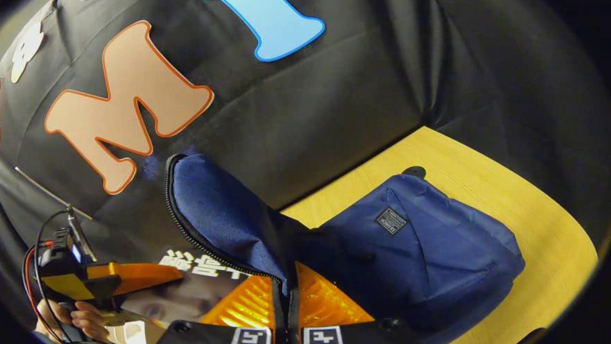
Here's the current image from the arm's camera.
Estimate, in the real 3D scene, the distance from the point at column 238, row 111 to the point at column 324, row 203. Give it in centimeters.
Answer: ~29.1 cm
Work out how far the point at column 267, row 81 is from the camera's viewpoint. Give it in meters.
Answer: Somewhere near 0.389 m.
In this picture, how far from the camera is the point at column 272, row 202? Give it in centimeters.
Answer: 53.7 cm, roughly.
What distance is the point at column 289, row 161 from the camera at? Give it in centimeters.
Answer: Roughly 48.9 cm from the viewpoint.
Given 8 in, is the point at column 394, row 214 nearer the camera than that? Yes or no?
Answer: no
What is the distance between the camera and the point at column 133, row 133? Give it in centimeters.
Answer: Its depth is about 35.2 cm.
